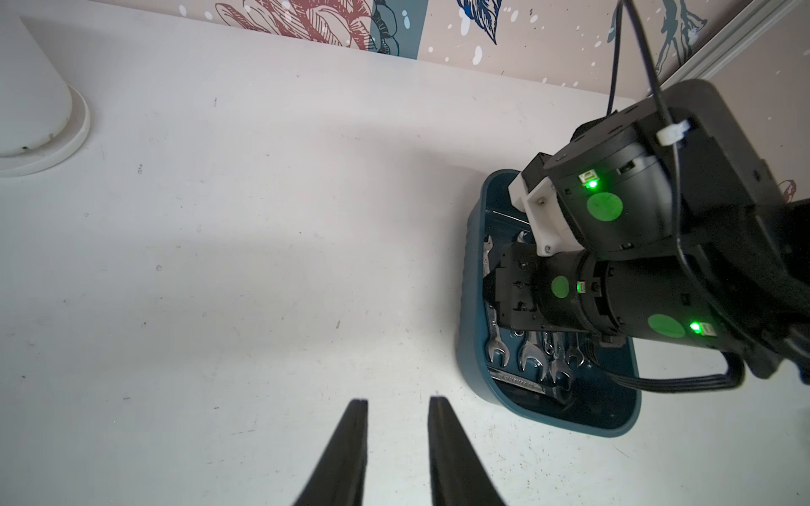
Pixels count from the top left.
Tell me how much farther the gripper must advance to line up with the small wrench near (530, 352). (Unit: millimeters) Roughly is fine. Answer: approximately 163 millimetres
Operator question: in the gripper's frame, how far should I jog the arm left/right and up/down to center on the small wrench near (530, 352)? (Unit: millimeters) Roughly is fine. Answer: right 139 millimetres, down 144 millimetres
